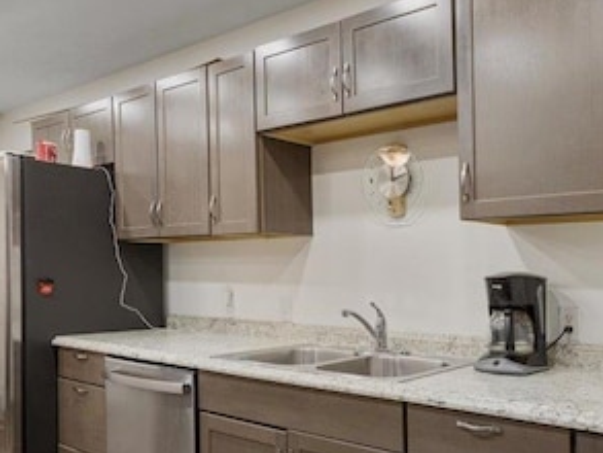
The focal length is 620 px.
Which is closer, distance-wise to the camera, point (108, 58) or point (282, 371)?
point (282, 371)

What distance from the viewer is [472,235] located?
2416 mm

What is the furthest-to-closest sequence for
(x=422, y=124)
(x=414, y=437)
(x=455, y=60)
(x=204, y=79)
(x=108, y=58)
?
(x=108, y=58)
(x=204, y=79)
(x=422, y=124)
(x=455, y=60)
(x=414, y=437)

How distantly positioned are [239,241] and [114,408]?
1.12 metres

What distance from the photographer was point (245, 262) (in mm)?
3450

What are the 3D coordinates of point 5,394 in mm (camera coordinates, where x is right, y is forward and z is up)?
(-1456, 3187, -850)

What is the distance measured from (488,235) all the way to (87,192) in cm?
222

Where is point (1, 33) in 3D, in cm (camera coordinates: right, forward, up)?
(-161, 375, 102)

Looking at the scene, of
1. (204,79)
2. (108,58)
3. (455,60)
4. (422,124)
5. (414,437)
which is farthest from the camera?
(108,58)

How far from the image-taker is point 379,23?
2.35 meters

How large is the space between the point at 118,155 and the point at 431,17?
2.09 metres

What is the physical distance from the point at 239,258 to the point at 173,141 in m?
0.70

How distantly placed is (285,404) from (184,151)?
1609 millimetres

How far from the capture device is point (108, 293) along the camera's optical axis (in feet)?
11.8

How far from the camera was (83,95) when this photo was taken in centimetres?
476

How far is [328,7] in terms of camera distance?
10.2ft

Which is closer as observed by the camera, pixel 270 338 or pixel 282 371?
pixel 282 371

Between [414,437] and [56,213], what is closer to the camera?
[414,437]

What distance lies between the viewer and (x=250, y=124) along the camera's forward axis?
288 cm

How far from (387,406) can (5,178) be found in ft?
7.76

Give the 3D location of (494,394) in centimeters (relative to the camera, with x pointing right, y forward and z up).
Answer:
(54, 162, -47)

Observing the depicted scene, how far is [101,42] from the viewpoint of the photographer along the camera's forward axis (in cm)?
386

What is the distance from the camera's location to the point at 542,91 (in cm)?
187
